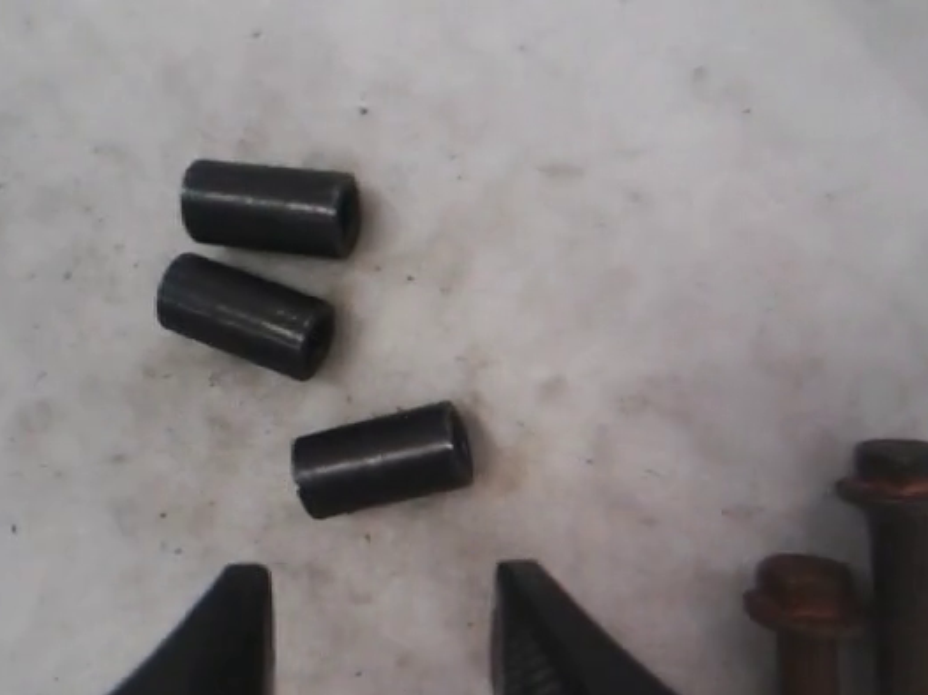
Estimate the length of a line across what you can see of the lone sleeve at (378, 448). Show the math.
Actual size ≈ 1.7 cm
Endpoints: (371, 418), (392, 504)
Size in the image = √((392 − 371)² + (504 − 418)²) = 89 px
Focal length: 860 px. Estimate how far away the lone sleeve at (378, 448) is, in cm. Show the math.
Distance = focal length × actual size ÷ size in the image = 860 × 1.7 ÷ 89 = 16.4 cm
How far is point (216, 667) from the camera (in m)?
0.087
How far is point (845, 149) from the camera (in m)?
0.160
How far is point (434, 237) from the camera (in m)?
0.179
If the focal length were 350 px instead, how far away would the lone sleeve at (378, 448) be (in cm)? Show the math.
Distance = focal length × actual size ÷ size in the image = 350 × 1.7 ÷ 89 = 6.7 cm
